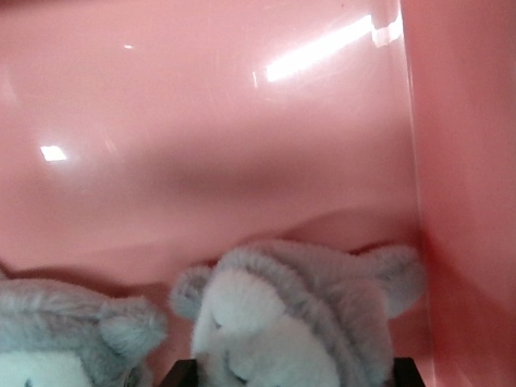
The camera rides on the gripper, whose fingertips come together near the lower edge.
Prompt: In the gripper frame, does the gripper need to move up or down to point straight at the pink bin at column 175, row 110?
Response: up

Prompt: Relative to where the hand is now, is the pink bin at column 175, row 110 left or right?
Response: left

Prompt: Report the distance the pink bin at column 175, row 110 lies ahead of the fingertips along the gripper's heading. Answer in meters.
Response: 0.022

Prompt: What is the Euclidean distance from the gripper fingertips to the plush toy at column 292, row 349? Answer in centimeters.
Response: 3.5

